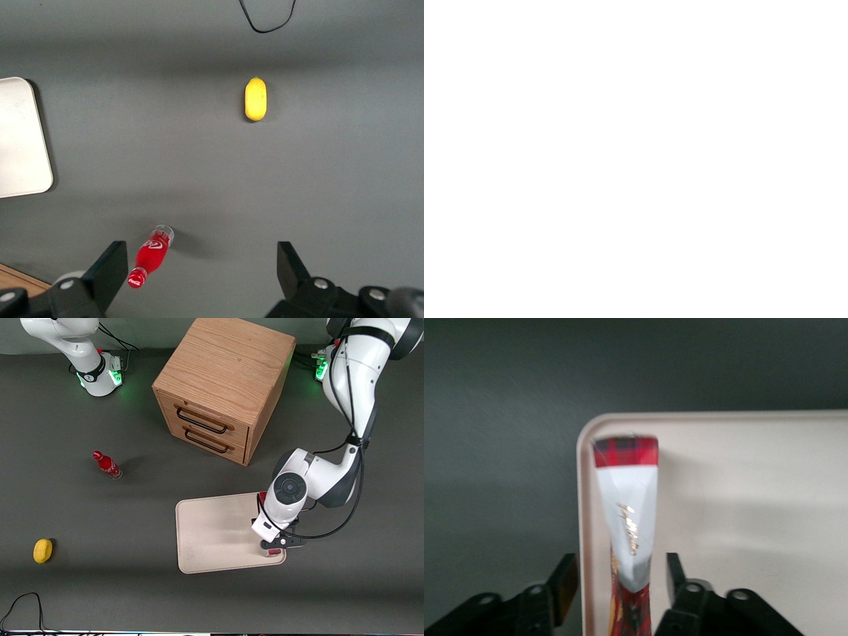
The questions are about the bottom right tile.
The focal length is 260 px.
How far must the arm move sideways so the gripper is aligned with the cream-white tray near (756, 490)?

Right: 5.1 inches

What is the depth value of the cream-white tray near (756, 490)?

10.0 inches

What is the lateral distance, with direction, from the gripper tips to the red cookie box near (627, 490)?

Right: 0.2 inches

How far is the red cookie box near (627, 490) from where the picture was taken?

5.8 inches

